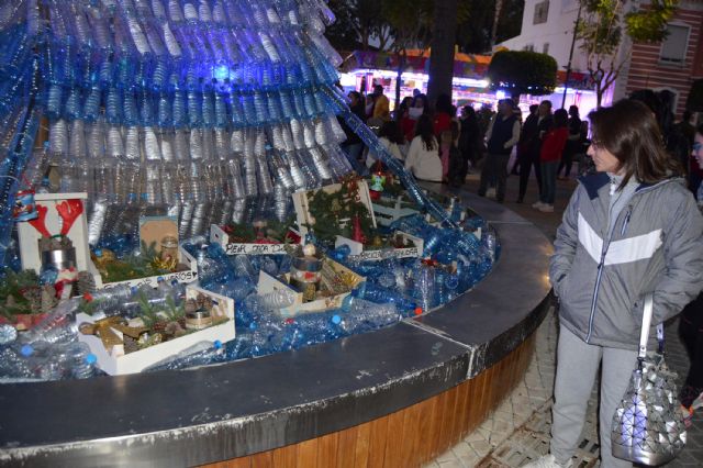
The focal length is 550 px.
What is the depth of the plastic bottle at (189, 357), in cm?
253.9
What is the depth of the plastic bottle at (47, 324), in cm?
265.0
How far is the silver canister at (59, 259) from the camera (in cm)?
313.9
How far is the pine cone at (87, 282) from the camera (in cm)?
306.2
